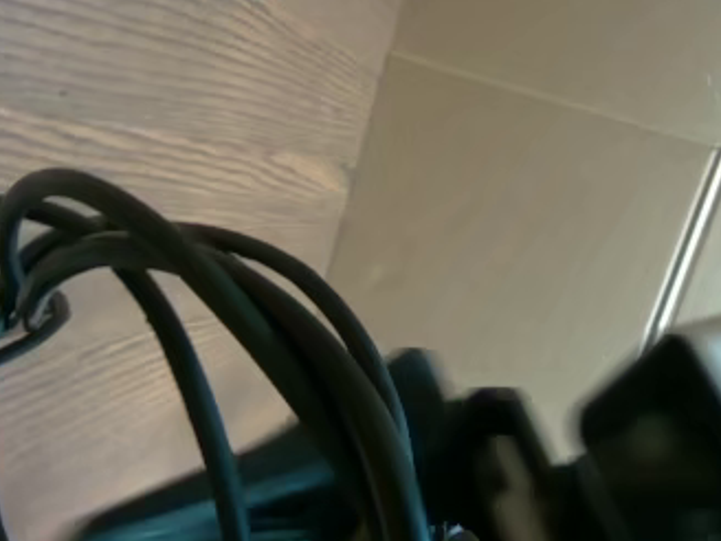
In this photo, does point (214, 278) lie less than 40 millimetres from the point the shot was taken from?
no
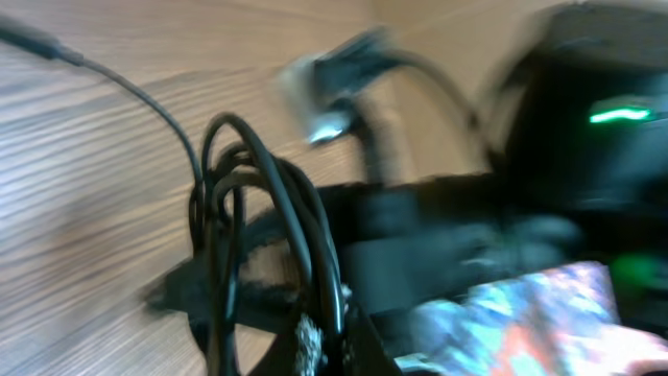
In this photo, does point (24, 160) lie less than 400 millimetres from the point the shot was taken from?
yes
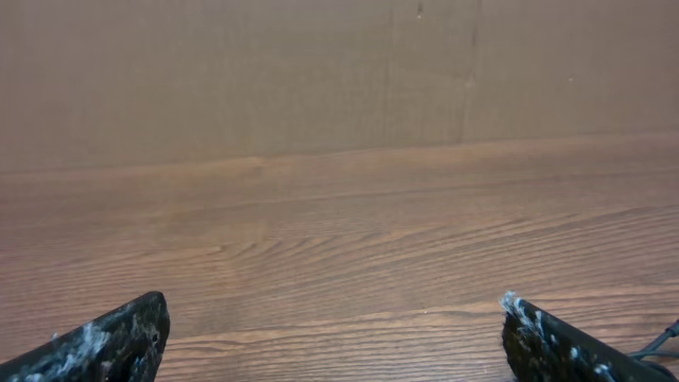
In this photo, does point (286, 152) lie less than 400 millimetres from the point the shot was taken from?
no
